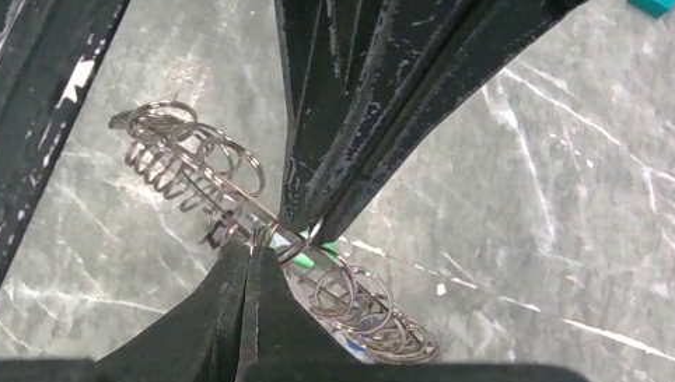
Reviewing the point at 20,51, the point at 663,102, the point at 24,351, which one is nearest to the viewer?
the point at 24,351

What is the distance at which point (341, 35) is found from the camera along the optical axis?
5.55 inches

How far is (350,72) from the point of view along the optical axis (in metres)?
0.142

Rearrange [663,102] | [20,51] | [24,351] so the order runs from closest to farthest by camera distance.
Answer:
[24,351], [20,51], [663,102]

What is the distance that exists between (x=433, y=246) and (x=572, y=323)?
95 millimetres

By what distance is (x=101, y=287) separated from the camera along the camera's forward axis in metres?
0.359

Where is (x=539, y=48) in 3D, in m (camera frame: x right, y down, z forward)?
(0.133, -0.095, 0.421)

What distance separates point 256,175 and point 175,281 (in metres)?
0.083

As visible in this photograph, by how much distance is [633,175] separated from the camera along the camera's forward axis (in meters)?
0.410

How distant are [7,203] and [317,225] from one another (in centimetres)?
29.0

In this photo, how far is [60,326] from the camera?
35.2 centimetres

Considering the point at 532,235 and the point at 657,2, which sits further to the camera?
the point at 657,2

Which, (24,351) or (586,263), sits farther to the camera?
(586,263)

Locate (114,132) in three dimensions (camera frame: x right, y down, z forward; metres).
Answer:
(-0.143, -0.038, 0.376)

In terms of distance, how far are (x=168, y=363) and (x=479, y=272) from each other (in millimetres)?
330

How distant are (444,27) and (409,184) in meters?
0.271

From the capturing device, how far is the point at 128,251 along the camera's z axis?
0.365 m

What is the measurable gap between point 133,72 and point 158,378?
351mm

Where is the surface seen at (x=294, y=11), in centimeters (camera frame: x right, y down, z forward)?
(-1.1, -4.7, 15.7)

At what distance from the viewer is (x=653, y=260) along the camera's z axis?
40.0 cm

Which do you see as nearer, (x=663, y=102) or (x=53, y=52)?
(x=53, y=52)

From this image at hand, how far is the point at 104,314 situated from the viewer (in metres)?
0.356

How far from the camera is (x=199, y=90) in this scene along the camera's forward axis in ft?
1.281
